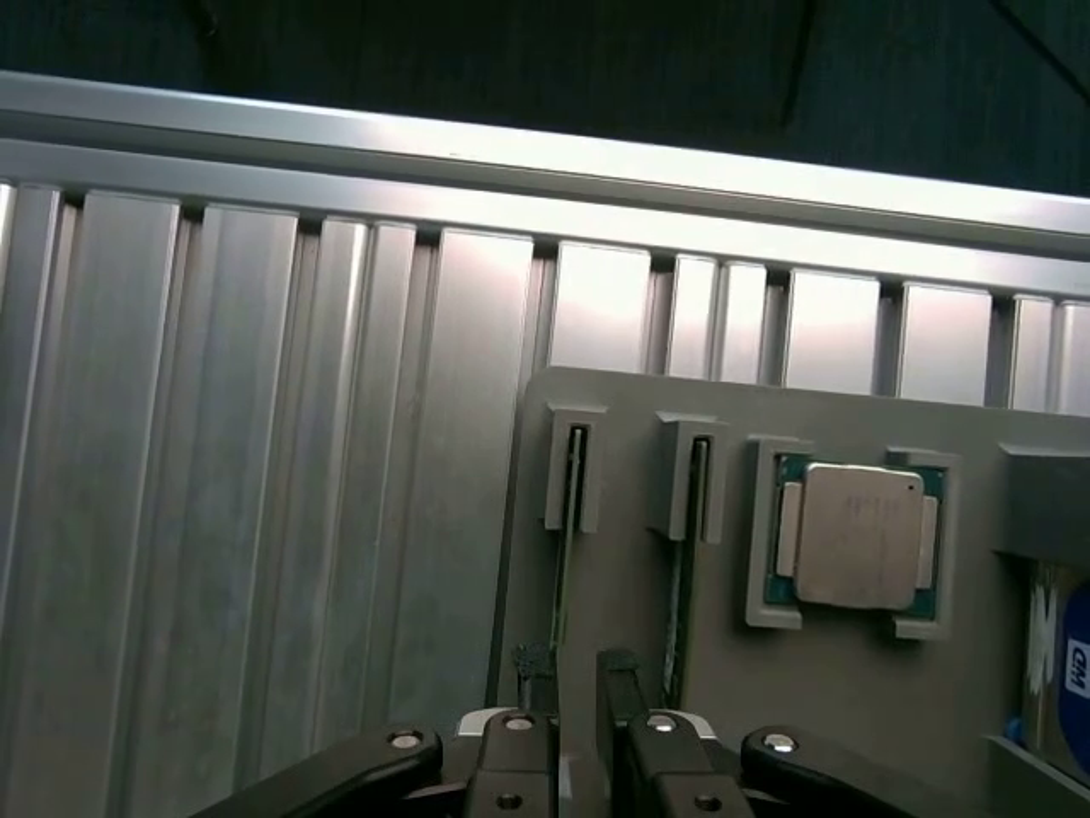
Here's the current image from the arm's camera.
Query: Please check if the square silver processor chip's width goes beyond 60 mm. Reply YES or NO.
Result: NO
